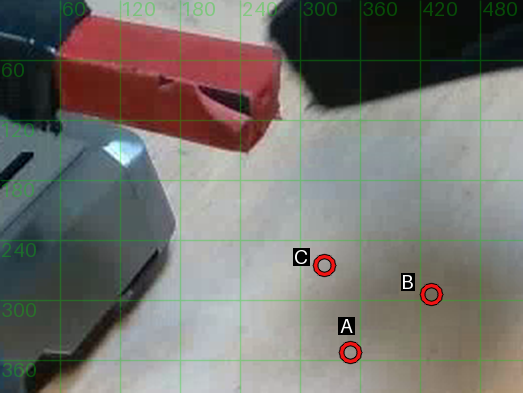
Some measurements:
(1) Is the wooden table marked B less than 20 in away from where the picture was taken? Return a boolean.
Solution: True
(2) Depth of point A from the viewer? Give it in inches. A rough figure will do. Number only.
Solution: 16
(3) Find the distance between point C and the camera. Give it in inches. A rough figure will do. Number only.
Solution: 17
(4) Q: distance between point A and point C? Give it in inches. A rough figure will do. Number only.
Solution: 2
